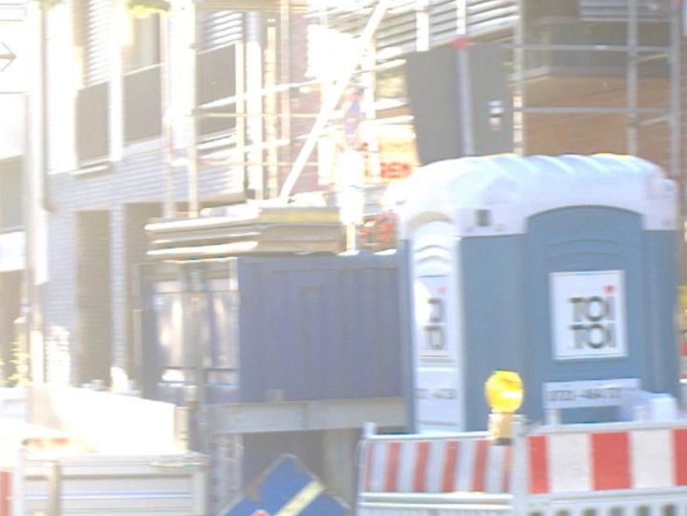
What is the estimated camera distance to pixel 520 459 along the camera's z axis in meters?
15.0

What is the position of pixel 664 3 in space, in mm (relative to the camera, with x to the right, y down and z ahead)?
(2303, -1810, 23262)

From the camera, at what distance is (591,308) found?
16039 mm

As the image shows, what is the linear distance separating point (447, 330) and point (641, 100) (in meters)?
8.52

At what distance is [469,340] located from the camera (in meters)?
16.4

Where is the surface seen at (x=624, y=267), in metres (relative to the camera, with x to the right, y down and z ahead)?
(1.40, 0.05, 16.10)

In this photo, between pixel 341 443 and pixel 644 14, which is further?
pixel 644 14

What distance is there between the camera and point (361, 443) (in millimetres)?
18202

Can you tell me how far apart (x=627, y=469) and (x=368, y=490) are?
13.5ft

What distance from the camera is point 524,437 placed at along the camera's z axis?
15786 mm

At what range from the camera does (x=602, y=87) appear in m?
24.2

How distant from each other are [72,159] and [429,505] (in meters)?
26.2

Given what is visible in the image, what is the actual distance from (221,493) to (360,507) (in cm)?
261

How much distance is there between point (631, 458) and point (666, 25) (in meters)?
9.40

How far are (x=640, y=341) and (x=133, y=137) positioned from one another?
23.6 metres

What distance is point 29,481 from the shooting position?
13803 mm

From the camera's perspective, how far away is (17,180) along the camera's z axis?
4518 cm

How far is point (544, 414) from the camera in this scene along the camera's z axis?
49.0 ft

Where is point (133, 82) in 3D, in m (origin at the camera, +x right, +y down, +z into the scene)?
(-2.55, -2.11, 39.29)
